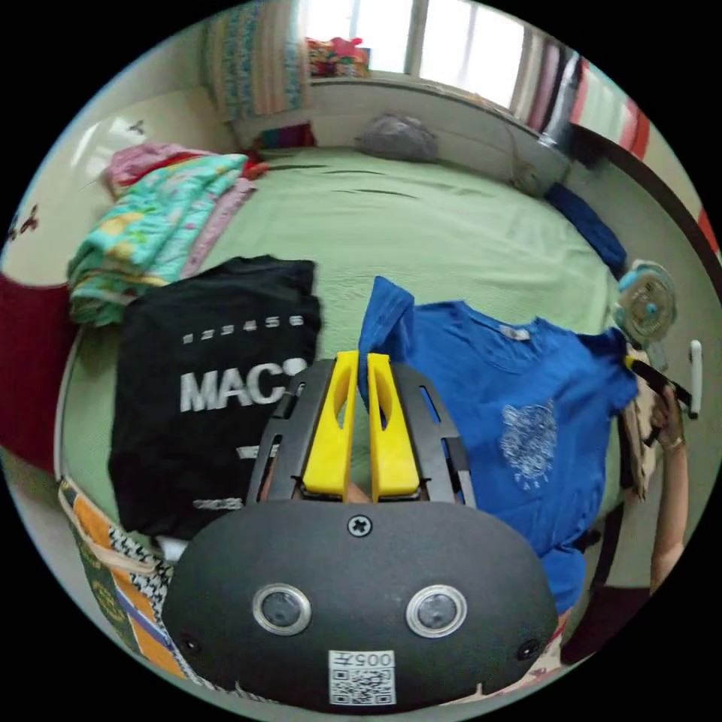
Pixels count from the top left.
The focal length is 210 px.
### What depth would a depth sensor at the camera report for point (347,295)?
1) 22.6 centimetres
2) 52.7 centimetres
3) 34.5 centimetres
3

### distance point (313,479) and point (277,206)
1) 40.2 centimetres
2) 71.8 centimetres
3) 12.6 centimetres
4) 22.5 centimetres
2

### depth from camera for point (277,206)
1) 95.0 centimetres
2) 25.8 centimetres
3) 49.5 centimetres
3

### Which is further into the scene, point (201,371) or point (313,479)?
1) point (201,371)
2) point (313,479)
1

### Point (251,312) nearer to the lens than point (464,262)?
1) No
2) Yes
2

### From the camera, how far is point (342,194)?
1) 53.0 centimetres
2) 97.5 centimetres
1

